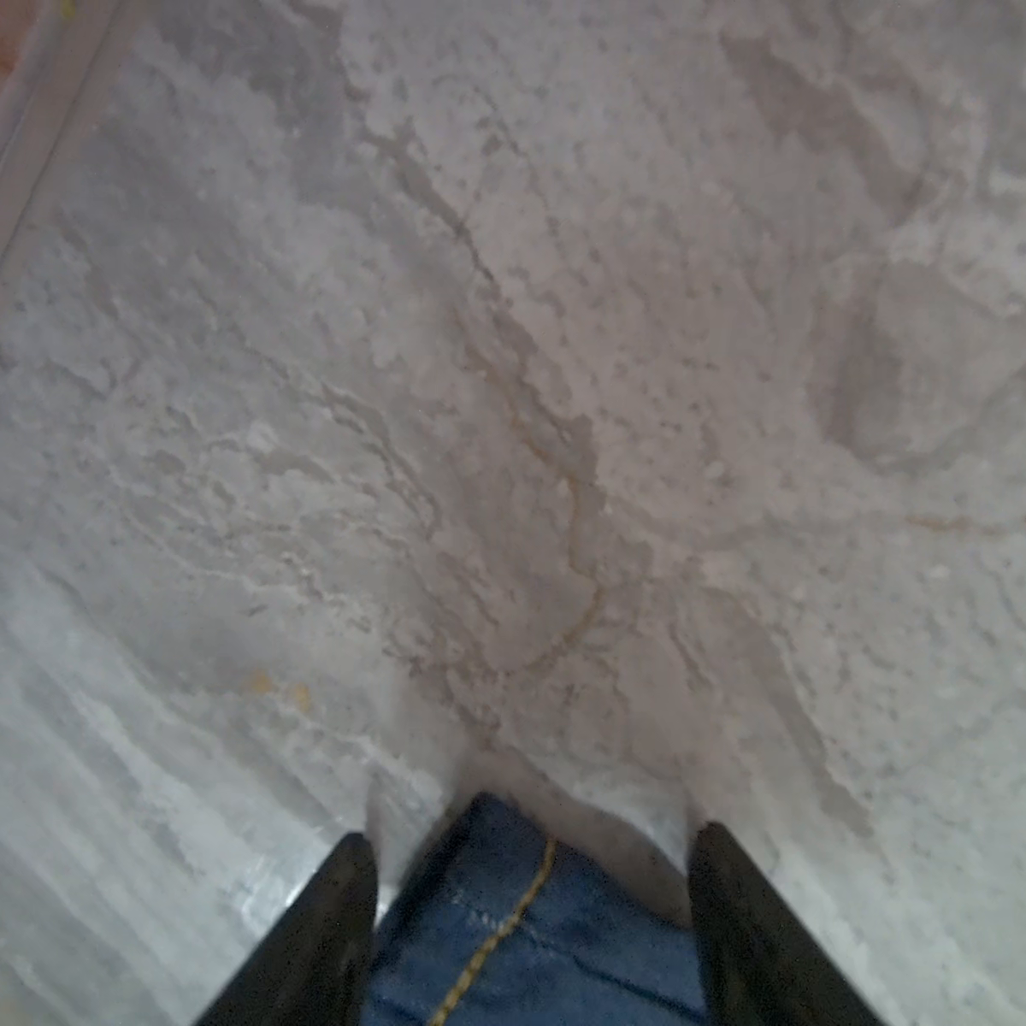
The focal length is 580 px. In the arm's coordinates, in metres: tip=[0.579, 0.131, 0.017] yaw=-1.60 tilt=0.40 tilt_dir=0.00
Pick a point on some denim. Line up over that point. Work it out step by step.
Denim: pixel (593, 964)
Going straight down, the gripper lands at: (531, 850)
Error right in the picture ≈ 0.009 m
Error up in the picture ≈ -0.016 m
Picture right, in the arm's axes = (cos(yaw), sin(yaw)) = (cos(-1.60), sin(-1.60)) = (-0.029, -1.000)
Picture up, in the arm's axes = (-sin(yaw), cos(yaw)) = (1.000, -0.029)
Move = error right × picture right + error up × picture up = 0.009 × (-0.029, -1.000) + (-0.016) × (1.000, -0.029) = (-0.016, -0.009) m
Target = tip + move = (0.579, 0.131) + (-0.016, -0.009) = (0.563, 0.122) m
Distance to move = √((-0.016)² + (-0.009)²) = 0.018 m
Lined up before moving (within 0.02 m)? 0.018 < 0.02, so yes
